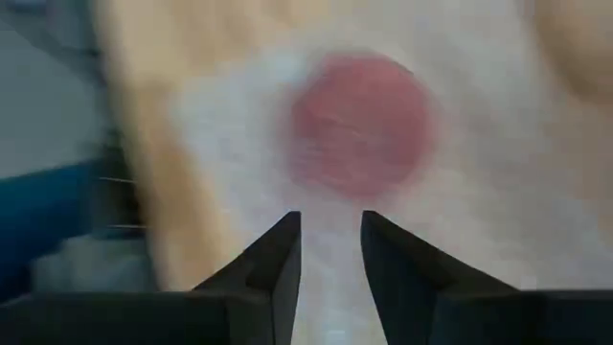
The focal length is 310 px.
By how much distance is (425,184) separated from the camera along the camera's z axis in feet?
0.856

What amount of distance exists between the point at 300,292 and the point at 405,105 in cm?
18.6

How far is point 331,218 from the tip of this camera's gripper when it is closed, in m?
0.161

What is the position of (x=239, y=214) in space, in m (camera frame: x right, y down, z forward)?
(-0.060, 0.037, 0.282)

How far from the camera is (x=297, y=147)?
28.5 centimetres

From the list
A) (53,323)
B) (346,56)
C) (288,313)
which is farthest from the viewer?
(346,56)

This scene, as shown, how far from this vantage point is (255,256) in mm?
70

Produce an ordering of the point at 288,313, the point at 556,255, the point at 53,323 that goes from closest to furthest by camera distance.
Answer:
the point at 53,323
the point at 288,313
the point at 556,255

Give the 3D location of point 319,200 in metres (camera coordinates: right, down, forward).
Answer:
(0.012, 0.024, 0.273)

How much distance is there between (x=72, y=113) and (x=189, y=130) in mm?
1321

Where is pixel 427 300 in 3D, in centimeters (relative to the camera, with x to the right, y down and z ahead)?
(2.4, 2.5, 6.1)

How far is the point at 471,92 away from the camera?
0.884 ft

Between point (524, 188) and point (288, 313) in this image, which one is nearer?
point (288, 313)

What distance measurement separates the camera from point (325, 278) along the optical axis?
0.259 m

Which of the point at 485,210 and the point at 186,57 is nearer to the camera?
the point at 485,210

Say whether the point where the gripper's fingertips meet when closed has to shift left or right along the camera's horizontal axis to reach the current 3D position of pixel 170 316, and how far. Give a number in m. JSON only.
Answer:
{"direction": "left", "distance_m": 0.025}

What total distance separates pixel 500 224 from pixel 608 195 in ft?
0.270

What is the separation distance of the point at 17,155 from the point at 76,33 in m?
0.584

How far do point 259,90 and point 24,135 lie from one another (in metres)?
1.521

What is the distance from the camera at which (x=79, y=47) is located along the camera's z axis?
1341mm

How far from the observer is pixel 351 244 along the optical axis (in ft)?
0.857

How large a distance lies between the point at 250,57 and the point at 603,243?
13.30 inches

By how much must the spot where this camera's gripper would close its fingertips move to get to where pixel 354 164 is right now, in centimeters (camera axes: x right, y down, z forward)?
(3.3, -2.7, 16.5)

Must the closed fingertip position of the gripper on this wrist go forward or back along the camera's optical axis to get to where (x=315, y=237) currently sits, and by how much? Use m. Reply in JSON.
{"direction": "forward", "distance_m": 0.158}

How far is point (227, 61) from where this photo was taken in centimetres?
31.5

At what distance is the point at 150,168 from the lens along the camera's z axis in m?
0.305
